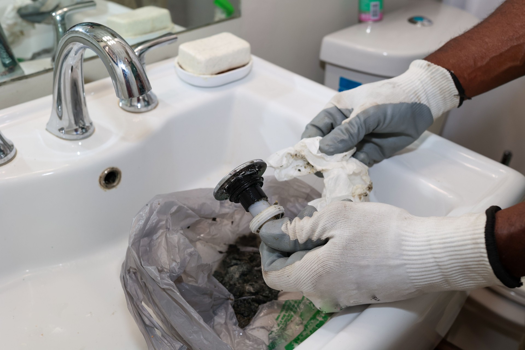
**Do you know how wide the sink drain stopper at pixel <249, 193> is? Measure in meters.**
roughly 0.042 meters

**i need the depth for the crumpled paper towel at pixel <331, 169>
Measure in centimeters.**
roughly 55.3 centimeters

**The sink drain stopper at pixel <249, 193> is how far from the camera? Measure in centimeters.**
roughly 49.4 centimeters

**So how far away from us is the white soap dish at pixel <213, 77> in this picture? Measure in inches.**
roughly 26.9 inches

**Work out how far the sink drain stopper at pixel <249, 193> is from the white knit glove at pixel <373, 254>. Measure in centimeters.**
roughly 12.5 centimeters

